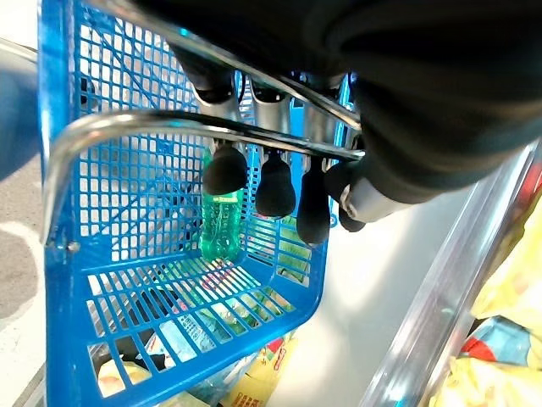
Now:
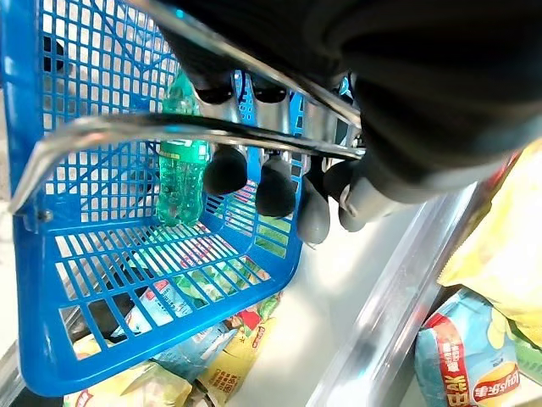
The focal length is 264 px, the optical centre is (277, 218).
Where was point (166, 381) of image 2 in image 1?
[189, 405]
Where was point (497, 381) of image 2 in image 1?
out of view
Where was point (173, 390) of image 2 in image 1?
out of view
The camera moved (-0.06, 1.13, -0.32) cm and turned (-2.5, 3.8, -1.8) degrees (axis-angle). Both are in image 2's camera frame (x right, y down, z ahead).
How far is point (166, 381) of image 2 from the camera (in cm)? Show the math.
Same point in image 1: (189, 405)
Lens distortion: small
Corrected for the turn = (189, 405) rotated by (2.5, -3.8, 1.8) degrees = (166, 390)
Disparity in y = 390 - 381 = 9 px, too small to triangulate
Depth ~ 36.6 cm
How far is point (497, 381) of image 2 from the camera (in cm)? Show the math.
Same point in image 1: out of view, so can't triangulate
Depth ~ 31.1 cm
